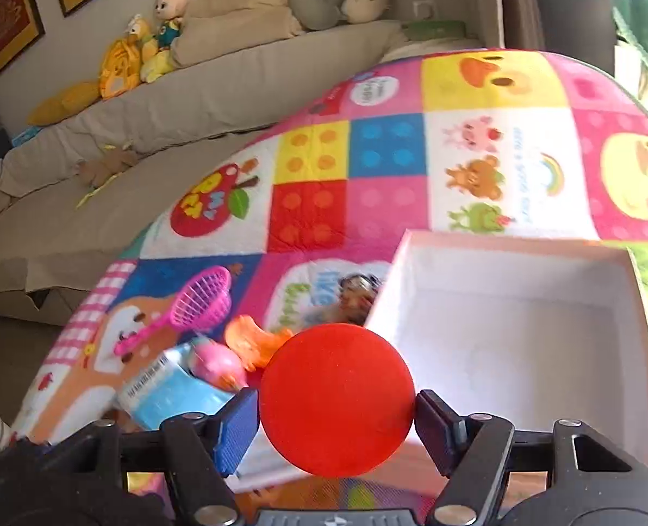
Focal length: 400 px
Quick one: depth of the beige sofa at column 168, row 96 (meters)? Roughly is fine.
around 1.30 meters

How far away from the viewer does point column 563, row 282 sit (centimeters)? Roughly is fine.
around 31 centimeters

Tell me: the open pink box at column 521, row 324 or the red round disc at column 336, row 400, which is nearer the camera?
the red round disc

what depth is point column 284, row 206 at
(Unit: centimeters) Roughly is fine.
around 51 centimeters

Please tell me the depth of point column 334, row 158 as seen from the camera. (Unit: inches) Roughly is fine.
around 20 inches

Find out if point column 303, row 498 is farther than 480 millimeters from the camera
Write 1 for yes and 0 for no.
0

